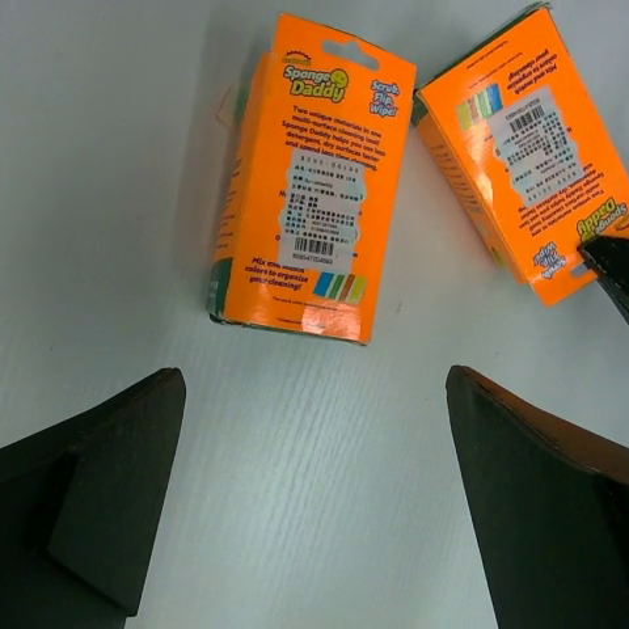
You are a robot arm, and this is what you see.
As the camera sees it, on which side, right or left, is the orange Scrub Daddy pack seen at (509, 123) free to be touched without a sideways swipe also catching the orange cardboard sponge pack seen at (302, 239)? Right
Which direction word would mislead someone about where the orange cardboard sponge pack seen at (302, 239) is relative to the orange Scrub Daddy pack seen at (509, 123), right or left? Right
